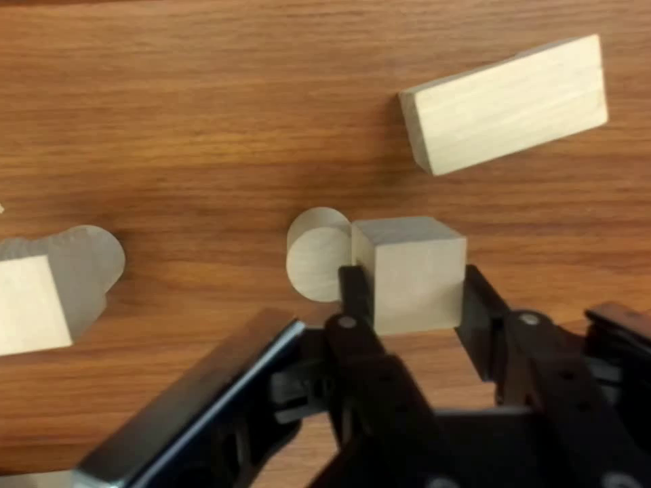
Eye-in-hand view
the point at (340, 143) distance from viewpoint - 19 cm.
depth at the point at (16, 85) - 18 cm.
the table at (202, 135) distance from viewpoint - 19 cm.
